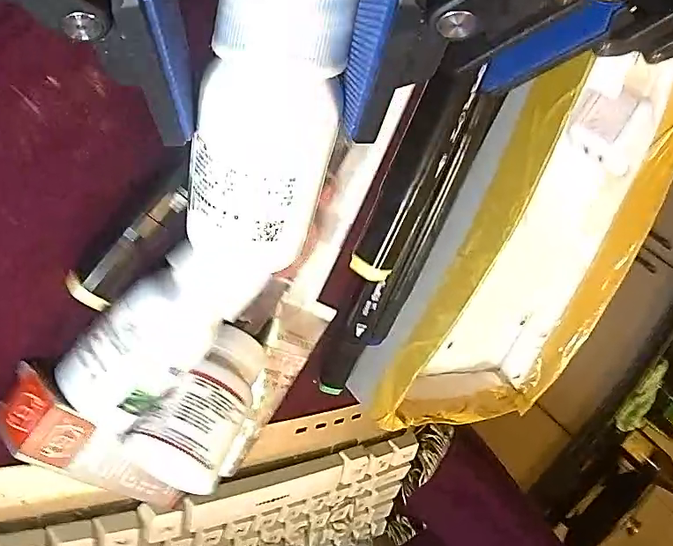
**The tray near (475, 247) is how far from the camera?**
roughly 0.248 meters

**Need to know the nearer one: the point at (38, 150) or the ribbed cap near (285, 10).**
the ribbed cap near (285, 10)

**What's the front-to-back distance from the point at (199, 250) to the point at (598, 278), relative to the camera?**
roughly 0.239 meters

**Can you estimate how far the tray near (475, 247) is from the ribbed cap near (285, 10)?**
roughly 0.177 meters

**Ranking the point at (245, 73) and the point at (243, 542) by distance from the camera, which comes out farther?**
the point at (243, 542)

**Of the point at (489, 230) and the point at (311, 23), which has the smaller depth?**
the point at (311, 23)

